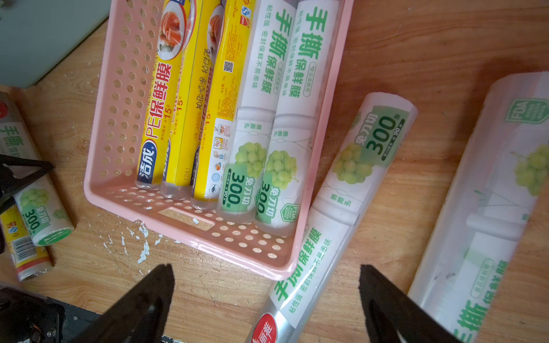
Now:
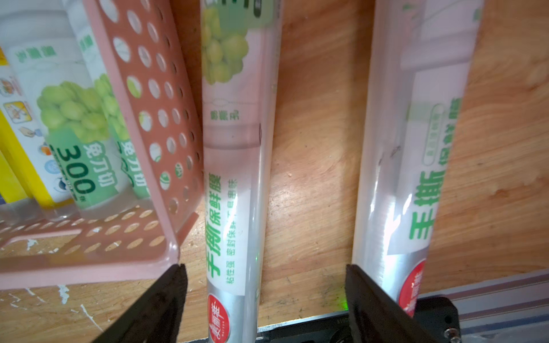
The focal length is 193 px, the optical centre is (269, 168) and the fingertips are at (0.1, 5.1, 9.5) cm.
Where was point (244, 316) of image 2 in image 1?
out of view
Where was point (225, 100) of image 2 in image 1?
[345, 192]
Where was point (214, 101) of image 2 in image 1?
[338, 190]
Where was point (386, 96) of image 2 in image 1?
[451, 235]
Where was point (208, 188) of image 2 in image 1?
[307, 236]
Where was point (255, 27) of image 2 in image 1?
[379, 164]
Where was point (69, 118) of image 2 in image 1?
[249, 160]
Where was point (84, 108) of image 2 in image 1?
[257, 158]
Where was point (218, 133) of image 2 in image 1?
[332, 208]
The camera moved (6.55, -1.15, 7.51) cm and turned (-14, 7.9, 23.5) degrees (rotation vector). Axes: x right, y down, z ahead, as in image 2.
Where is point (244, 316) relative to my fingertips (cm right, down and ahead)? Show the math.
Match in image 1: out of view, so can't triangulate
Depth ≈ 16.5 cm
Right of the camera ≈ -2.1 cm
Down from the camera ≈ 11.9 cm
From the fingertips = (right, down, depth) − fingertips = (-2.1, 11.9, 16.5) − (0.1, 5.1, 9.5) = (-2.2, 6.8, 7.0) cm
Between the fingers? no
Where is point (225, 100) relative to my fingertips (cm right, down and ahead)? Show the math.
Match in image 1: (345, 192)
Lens distortion: small
Corrected for the turn = (345, 192) rotated by (14, -7.9, -23.5) degrees = (311, 120)
Shift in x = 311 − 225 = 86 px
Pixels from centre = 311 − 269 = 42 px
Depth = (focal length × move right − pixels from centre × move ahead) / shift = (193 × 6.55 − 42 × 7.51) / 86 = (1264.15 − 315.42) / 86 = 948.73 / 86 = 11.0 cm
Right of the camera ≈ -2.5 cm
Down from the camera ≈ -3.6 cm
From the fingertips = (right, down, depth) − fingertips = (-2.5, -3.6, 11.0) − (0.1, 5.1, 9.5) = (-2.6, -8.7, 1.5) cm
Between the fingers? no
